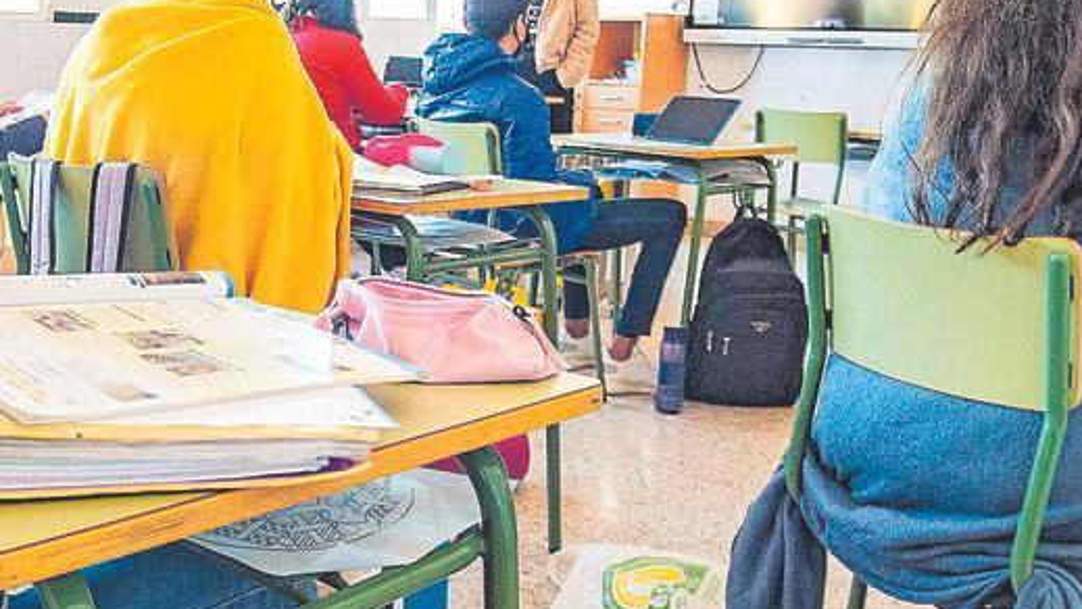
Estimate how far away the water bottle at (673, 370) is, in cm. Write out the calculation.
Edges: (676, 326), (668, 414)
True span: about 24.2 cm
Apparent span = sqrt((676 - 668)^2 + (414 - 326)^2) = 88 px
Focal length: about 1270 px
Distance = focal length * true span / apparent span = 1270 * 24.2 / 88 = 349.2 cm
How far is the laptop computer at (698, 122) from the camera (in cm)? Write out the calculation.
Edges: (642, 135), (741, 101)
True span: about 33.7 cm
Apparent span = sqrt((741 - 642)^2 + (135 - 101)^2) = 105 px
Distance = focal length * true span / apparent span = 1270 * 33.7 / 105 = 407.6 cm
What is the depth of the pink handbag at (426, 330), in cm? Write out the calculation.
Edges: (317, 321), (563, 356)
True span: about 18.9 cm
Apparent span = sqrt((563 - 317)^2 + (356 - 321)^2) = 248 px
Distance = focal length * true span / apparent span = 1270 * 18.9 / 248 = 96.8 cm
